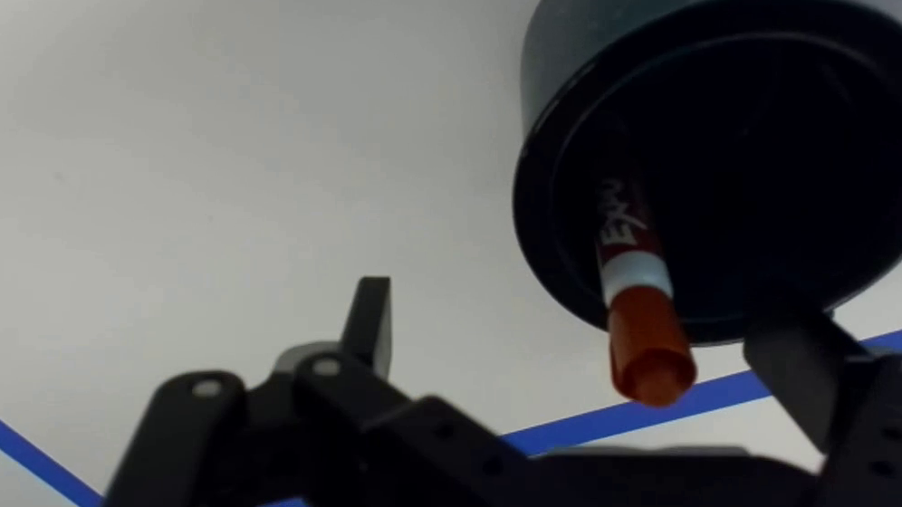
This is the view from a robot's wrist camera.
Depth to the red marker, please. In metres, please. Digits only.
0.150
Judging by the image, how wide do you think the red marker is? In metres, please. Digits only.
0.017
